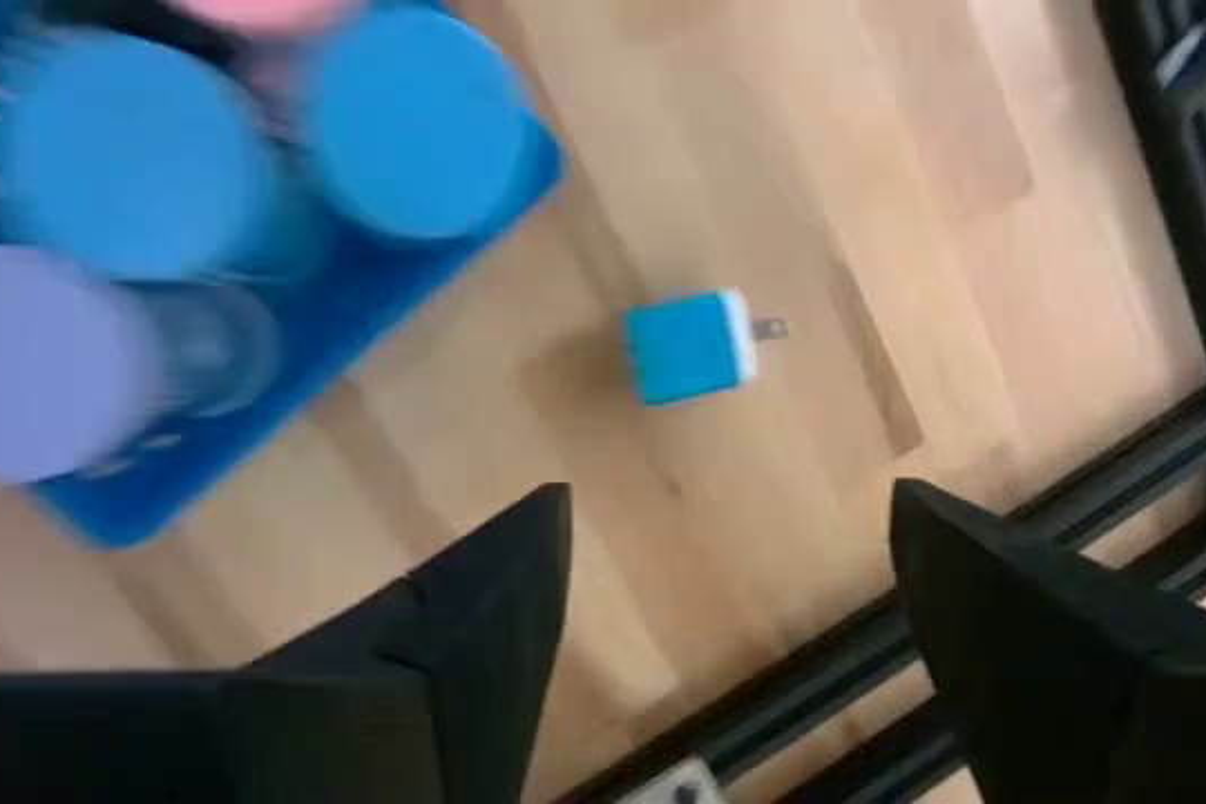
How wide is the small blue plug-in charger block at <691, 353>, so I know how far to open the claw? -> Approximately 3.4 centimetres
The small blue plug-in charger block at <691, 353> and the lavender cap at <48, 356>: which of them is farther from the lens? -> The small blue plug-in charger block
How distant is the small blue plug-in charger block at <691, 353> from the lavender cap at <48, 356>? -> Approximately 16.5 centimetres
